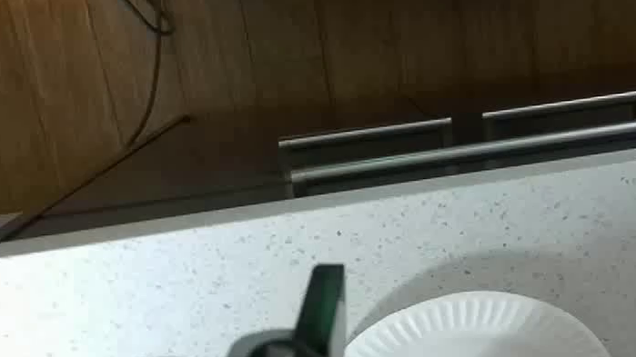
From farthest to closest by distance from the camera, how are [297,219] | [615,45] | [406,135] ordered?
1. [615,45]
2. [406,135]
3. [297,219]

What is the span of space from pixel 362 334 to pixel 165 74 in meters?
0.993

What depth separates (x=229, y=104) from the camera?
1.347 metres

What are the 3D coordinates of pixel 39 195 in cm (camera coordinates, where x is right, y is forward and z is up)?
(-54.3, 139.3, -3.7)

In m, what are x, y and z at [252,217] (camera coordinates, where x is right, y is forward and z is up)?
(-0.041, 0.435, -0.025)

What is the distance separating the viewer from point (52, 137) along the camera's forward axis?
4.487 ft

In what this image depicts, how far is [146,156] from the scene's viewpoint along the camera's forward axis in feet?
2.945

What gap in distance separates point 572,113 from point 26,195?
3.690ft

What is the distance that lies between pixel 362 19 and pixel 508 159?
2.861 feet

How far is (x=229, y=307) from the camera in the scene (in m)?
0.445

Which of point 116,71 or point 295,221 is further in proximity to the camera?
point 116,71

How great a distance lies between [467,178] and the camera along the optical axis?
0.434 metres

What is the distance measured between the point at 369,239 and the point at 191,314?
12.7 centimetres

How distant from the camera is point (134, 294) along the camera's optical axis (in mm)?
443

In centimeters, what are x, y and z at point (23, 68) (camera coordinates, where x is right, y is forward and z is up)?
(-54.5, 134.2, 20.3)

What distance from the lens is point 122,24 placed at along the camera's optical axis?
1.320 meters

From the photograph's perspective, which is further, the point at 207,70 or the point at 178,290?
the point at 207,70

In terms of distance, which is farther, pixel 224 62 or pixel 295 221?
pixel 224 62

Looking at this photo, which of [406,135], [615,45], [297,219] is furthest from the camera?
[615,45]

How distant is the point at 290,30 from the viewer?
1.315m

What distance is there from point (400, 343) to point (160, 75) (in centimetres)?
100.5

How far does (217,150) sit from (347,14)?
572mm

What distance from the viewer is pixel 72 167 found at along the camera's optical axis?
4.525 ft
